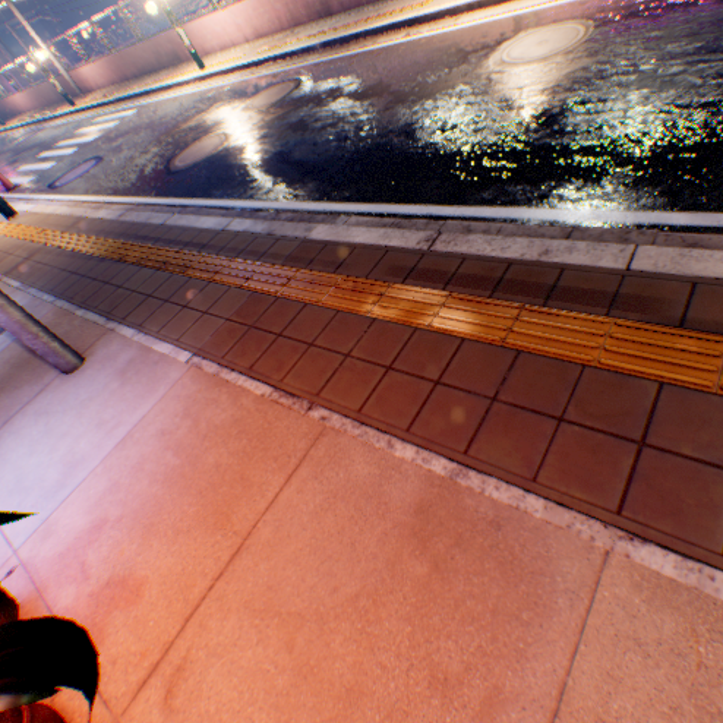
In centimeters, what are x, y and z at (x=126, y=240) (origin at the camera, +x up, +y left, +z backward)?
(160, 303, -618)

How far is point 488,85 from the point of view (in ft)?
18.0

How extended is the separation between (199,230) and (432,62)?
458cm

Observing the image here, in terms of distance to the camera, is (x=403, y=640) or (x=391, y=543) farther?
(x=391, y=543)

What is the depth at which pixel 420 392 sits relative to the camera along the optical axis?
260 centimetres

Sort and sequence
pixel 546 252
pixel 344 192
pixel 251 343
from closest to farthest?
pixel 546 252, pixel 251 343, pixel 344 192

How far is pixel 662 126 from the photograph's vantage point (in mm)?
3570

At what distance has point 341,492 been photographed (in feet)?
7.92

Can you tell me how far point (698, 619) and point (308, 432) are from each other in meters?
1.91

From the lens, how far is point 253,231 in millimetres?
4829

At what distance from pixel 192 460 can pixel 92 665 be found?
152 centimetres

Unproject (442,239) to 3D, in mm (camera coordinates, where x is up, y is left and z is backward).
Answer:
(933, -619, -3430)

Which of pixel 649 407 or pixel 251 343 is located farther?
pixel 251 343

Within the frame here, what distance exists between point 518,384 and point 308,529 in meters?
1.26

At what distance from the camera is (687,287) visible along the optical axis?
230 centimetres

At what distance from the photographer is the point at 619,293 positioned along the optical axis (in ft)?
8.06

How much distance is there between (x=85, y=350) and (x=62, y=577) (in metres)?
2.35

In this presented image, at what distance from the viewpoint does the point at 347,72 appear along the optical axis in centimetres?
836

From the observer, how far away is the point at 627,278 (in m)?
2.50

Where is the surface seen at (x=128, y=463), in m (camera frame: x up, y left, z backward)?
(-0.64, 1.51, -3.25)

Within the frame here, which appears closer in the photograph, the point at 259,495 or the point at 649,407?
the point at 649,407

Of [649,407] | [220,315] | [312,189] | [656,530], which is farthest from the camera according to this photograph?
[312,189]

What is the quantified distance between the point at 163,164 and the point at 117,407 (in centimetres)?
695
